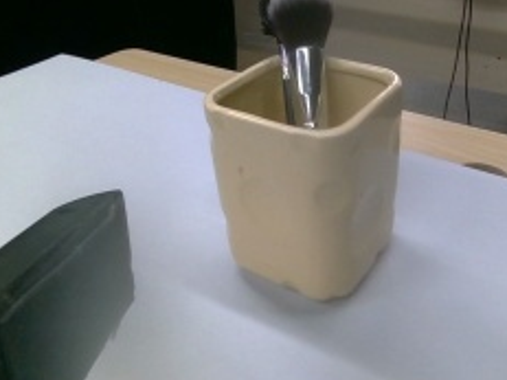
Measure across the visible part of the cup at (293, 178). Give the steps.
Actual span ≈ 9.6 cm
Edges: (215, 176), (395, 182)
Span in the image = sqrt((395 - 215)^2 + (182 - 176)^2) = 180 px
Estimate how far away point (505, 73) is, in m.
1.411
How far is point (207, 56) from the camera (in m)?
1.447
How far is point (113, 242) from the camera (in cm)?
8.3
